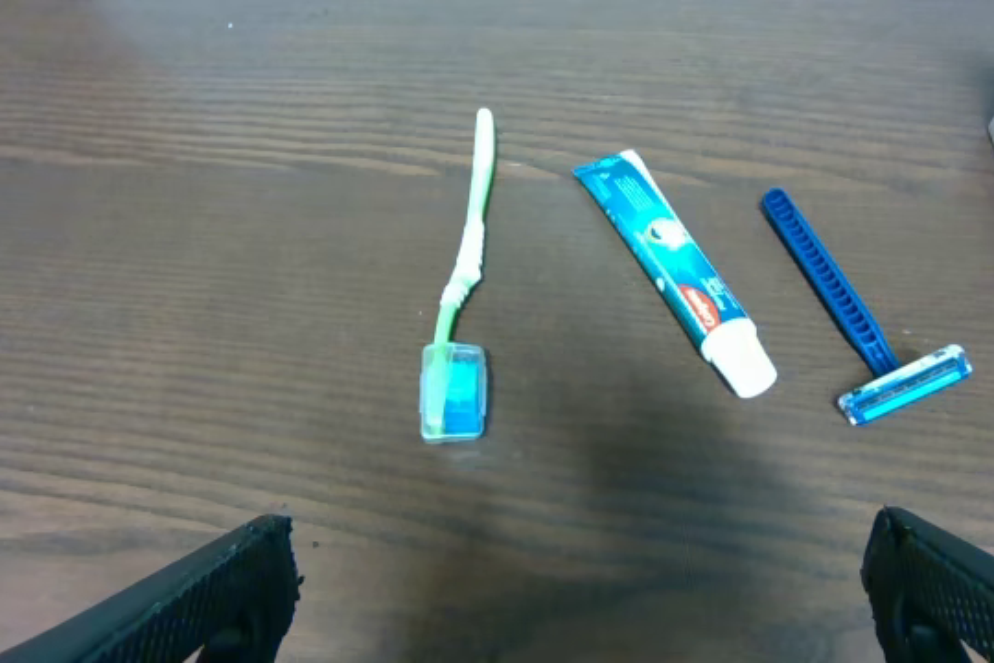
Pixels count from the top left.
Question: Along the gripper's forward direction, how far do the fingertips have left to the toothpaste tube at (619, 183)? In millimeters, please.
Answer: About 201 millimeters, forward only.

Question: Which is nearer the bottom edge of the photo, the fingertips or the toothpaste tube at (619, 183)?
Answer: The fingertips are nearer the bottom of the photo than the toothpaste tube at (619, 183).

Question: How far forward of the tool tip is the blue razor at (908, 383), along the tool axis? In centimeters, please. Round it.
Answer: 11 centimeters more.

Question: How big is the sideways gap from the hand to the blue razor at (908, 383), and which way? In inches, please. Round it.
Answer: Just about 5 inches right.

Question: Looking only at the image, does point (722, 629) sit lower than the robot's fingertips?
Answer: Yes.

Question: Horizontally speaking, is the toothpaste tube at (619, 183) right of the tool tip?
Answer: yes

